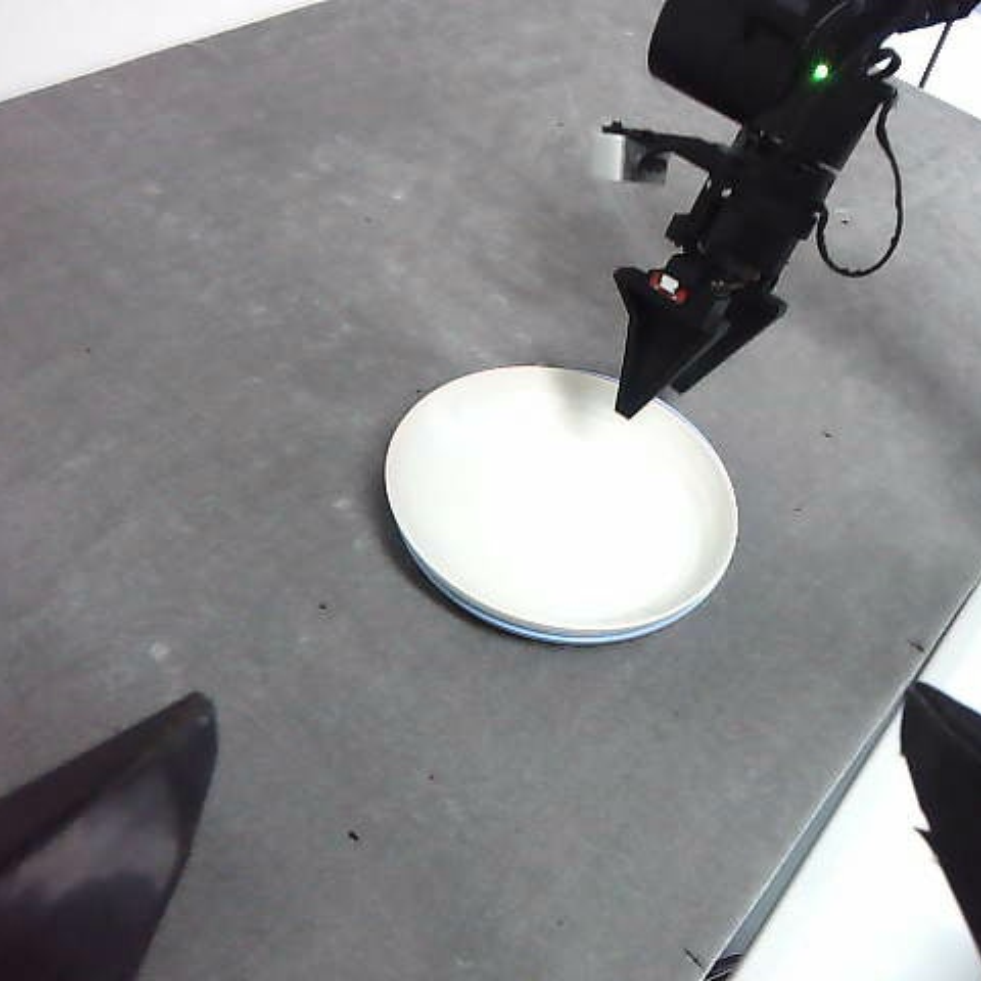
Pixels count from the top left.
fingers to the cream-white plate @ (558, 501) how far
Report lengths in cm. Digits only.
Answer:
42.2
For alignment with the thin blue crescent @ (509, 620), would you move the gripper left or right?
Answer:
left
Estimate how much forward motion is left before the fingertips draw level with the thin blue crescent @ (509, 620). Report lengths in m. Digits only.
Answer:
0.326
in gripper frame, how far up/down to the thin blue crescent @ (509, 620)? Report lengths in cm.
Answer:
down: 16.2
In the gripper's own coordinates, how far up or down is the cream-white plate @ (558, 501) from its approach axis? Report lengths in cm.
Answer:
down: 12.5
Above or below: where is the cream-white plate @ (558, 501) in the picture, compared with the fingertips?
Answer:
above
